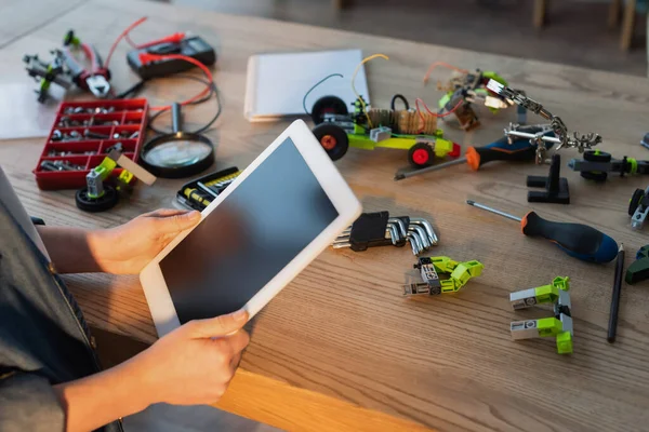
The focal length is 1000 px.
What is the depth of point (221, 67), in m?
1.425
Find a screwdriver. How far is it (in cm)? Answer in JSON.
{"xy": [490, 153], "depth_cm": 119.6}
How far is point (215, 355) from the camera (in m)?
0.963
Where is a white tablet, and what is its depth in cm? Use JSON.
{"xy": [252, 234], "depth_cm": 99.4}
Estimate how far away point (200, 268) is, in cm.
101.1
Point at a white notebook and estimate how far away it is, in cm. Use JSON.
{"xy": [296, 80], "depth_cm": 136.9}
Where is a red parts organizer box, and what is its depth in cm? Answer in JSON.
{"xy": [88, 146], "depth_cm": 122.8}
